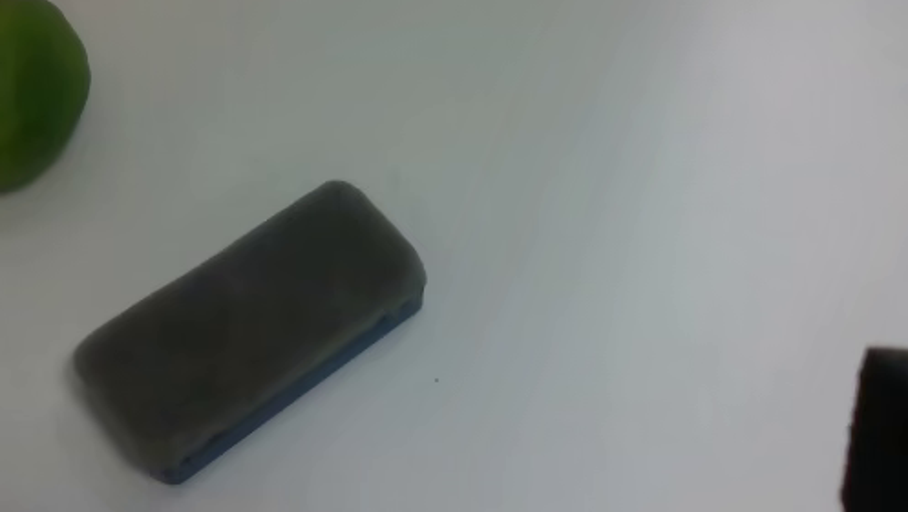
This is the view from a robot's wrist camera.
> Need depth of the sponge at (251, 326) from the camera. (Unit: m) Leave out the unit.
0.31
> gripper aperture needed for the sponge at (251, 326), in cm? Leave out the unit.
5
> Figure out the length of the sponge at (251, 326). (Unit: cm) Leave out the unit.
10
